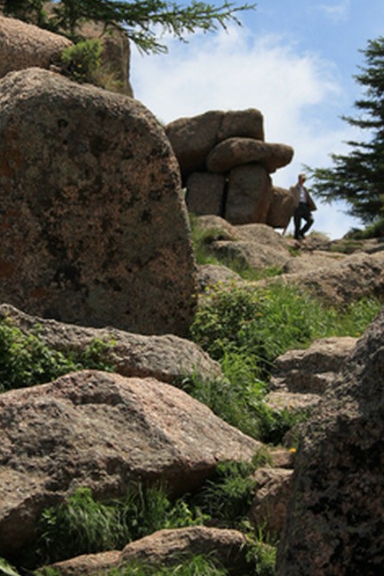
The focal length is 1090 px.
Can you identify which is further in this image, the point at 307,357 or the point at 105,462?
the point at 307,357

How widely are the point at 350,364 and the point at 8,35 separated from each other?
20.9 feet

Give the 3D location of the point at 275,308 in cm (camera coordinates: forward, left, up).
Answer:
(1135, -86, -20)

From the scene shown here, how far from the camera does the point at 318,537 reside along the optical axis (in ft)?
19.3

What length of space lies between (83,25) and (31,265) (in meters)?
11.3

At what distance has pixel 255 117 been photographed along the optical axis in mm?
33682

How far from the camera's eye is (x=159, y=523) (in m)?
7.01

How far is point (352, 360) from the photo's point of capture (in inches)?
251

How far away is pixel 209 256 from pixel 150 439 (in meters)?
8.52

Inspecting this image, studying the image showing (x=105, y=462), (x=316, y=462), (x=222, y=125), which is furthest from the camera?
(x=222, y=125)

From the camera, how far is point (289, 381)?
958cm

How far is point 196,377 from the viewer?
8.72m

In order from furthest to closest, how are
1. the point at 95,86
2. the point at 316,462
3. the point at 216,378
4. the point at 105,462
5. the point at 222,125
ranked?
1. the point at 222,125
2. the point at 95,86
3. the point at 216,378
4. the point at 105,462
5. the point at 316,462

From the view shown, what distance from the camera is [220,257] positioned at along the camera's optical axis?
16.3 m

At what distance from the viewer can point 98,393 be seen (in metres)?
7.59

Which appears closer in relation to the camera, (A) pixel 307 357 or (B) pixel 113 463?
(B) pixel 113 463

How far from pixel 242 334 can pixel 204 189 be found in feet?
74.8

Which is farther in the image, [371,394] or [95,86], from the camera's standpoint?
[95,86]

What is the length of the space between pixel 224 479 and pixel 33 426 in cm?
134

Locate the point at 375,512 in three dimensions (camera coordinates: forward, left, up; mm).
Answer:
(5861, -957, -1159)

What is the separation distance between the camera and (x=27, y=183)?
9390 millimetres

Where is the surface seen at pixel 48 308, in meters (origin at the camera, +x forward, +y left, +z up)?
(9.45, 1.24, -0.17)

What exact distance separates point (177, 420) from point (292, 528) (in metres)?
1.86
